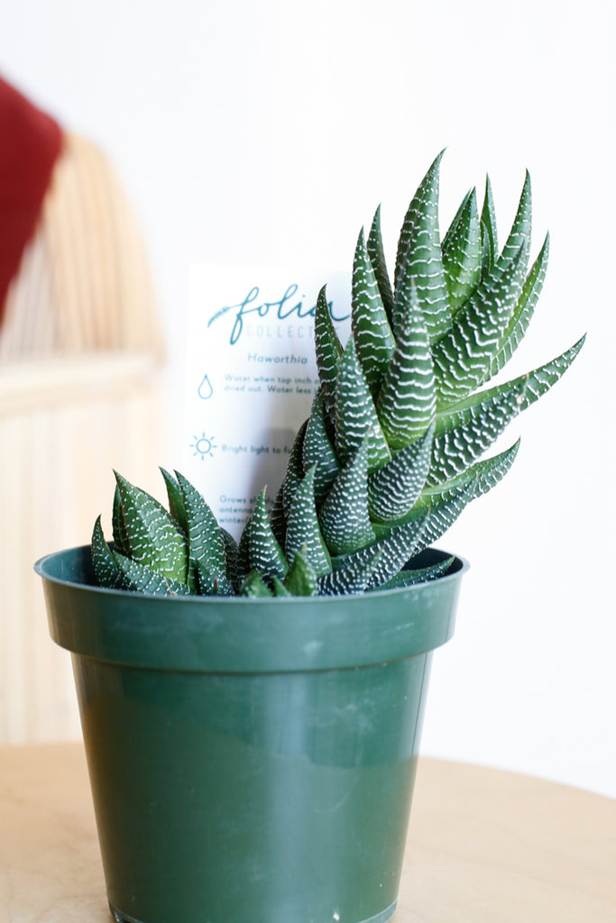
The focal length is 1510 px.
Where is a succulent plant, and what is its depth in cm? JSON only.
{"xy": [370, 424], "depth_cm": 36.9}
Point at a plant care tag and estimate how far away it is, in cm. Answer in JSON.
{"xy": [251, 377], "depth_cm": 43.7}
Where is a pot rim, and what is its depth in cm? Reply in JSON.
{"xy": [245, 623], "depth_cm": 35.4}
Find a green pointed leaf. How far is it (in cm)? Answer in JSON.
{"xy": [422, 258], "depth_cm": 37.3}
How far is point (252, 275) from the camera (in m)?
0.435
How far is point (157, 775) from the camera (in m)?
0.369
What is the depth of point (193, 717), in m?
0.362
